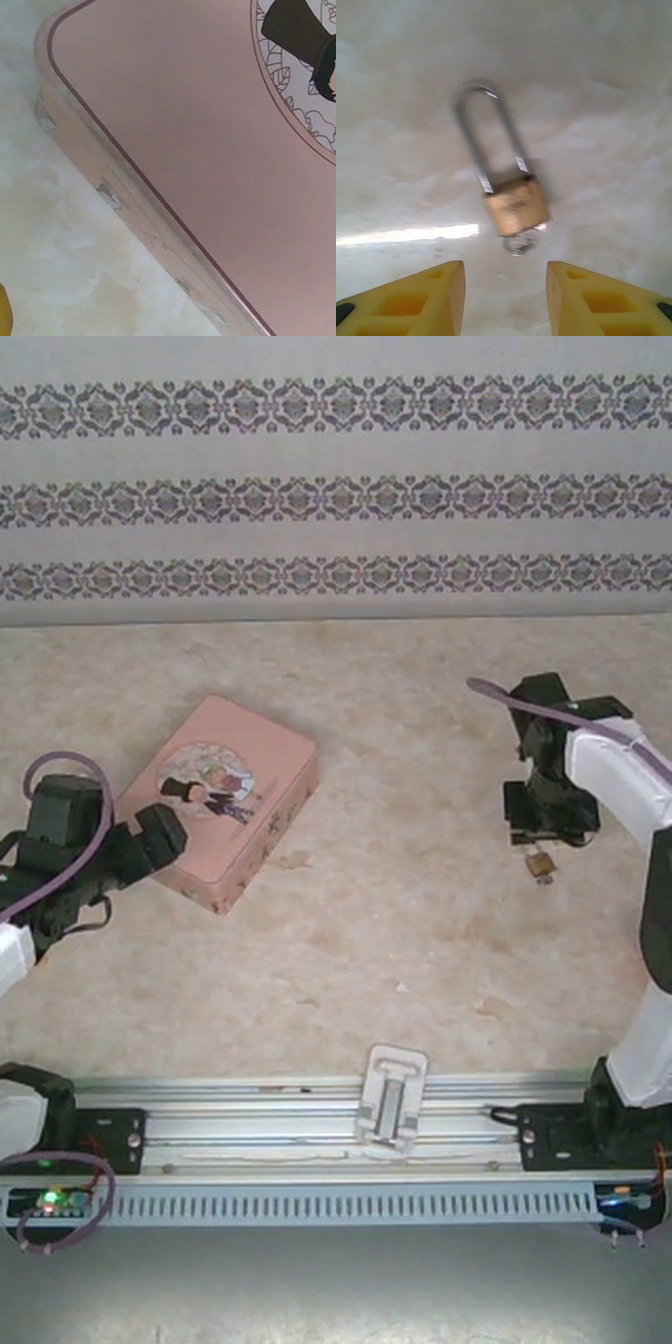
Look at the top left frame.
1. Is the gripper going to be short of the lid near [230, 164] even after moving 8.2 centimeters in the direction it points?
No
